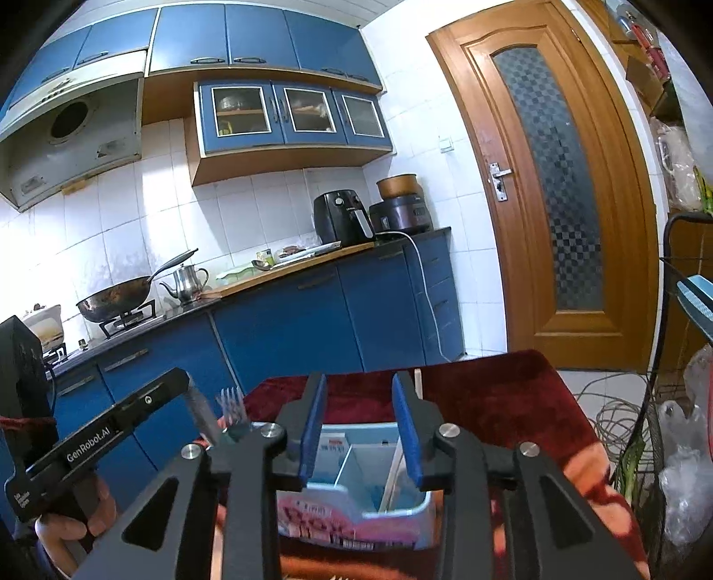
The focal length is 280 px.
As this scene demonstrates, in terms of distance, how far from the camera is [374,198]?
169.0 centimetres

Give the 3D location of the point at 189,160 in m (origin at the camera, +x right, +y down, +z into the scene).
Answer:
(-0.774, -0.687, 0.943)

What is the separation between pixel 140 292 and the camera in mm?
692

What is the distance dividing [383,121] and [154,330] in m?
1.587

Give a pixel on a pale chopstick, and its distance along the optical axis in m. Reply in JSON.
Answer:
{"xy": [392, 478], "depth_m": 0.180}

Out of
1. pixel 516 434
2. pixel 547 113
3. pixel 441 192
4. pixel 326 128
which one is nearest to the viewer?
pixel 516 434

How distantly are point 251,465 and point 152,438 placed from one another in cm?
80.9

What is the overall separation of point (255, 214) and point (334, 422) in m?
1.167

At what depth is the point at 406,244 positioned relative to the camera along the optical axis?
1.190 meters

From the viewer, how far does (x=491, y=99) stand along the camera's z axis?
0.849m

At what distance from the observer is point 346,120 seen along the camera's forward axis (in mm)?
1182

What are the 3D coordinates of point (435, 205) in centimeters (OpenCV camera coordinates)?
(43.3, -58.1, 140.2)

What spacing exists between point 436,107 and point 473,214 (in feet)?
2.060

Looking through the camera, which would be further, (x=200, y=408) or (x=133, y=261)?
(x=133, y=261)

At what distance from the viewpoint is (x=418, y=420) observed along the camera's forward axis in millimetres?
88

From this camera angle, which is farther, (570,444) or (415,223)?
(415,223)

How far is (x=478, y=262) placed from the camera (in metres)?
1.337

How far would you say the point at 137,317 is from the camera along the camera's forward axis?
2.349 feet
